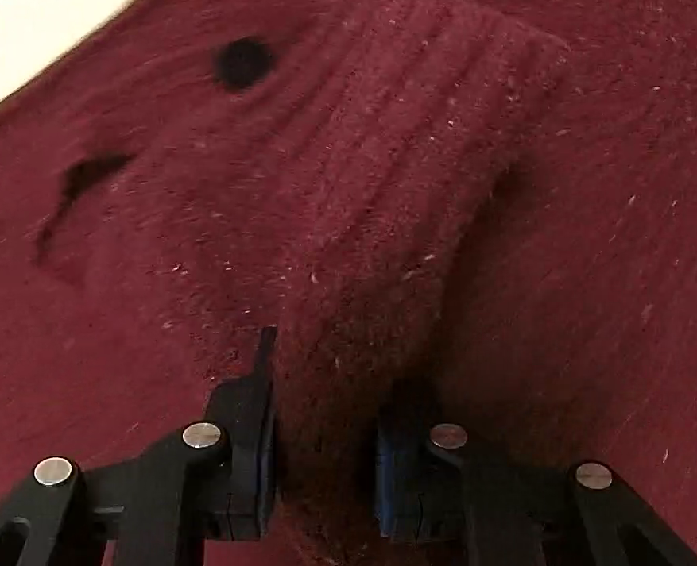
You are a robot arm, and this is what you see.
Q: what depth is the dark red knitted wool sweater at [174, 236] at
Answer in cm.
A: about 11.9 cm
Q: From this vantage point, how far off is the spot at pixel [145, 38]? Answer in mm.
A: about 121 mm
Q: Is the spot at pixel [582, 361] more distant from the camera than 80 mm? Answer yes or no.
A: yes
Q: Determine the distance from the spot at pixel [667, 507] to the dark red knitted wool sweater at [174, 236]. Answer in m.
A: about 0.161 m
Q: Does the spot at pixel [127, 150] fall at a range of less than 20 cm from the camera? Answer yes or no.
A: yes
